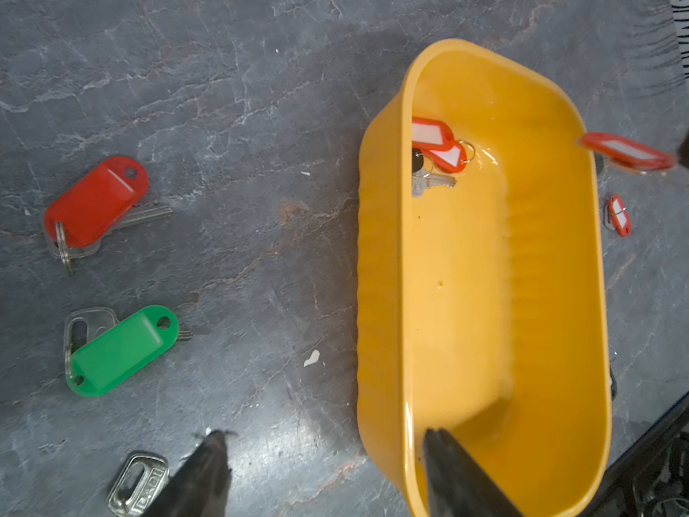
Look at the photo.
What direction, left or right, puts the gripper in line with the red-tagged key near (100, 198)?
left
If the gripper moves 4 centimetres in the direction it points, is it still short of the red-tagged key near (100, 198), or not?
yes
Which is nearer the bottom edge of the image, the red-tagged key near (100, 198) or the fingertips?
the fingertips
